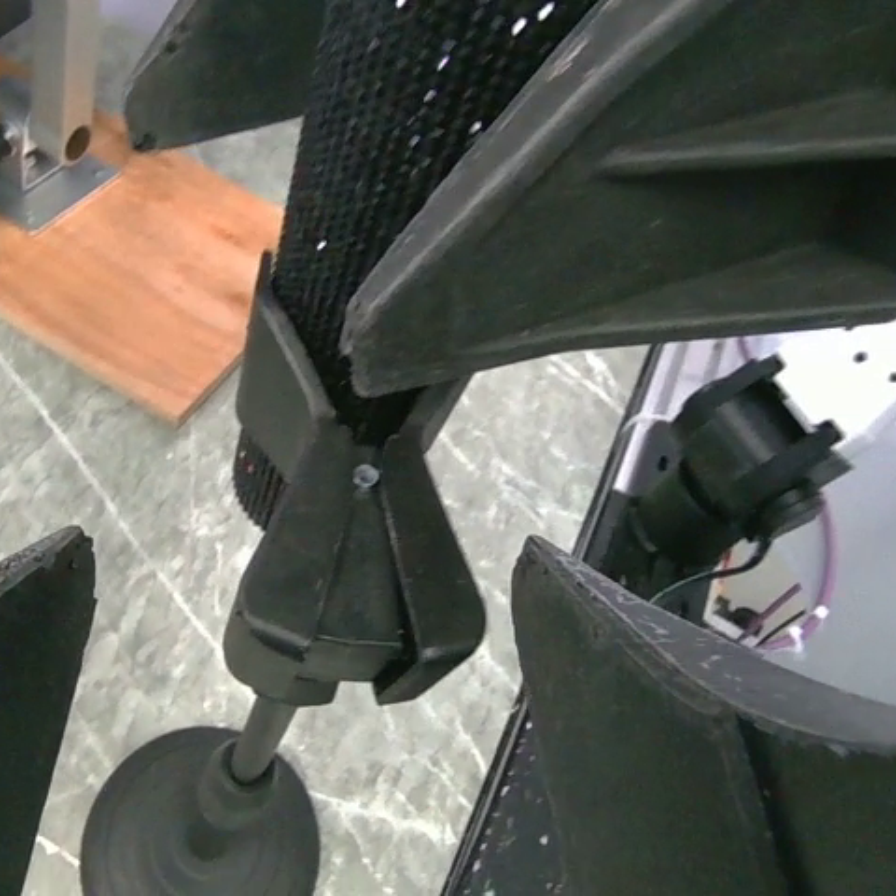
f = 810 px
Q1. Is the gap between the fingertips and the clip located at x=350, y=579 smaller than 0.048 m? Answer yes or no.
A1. yes

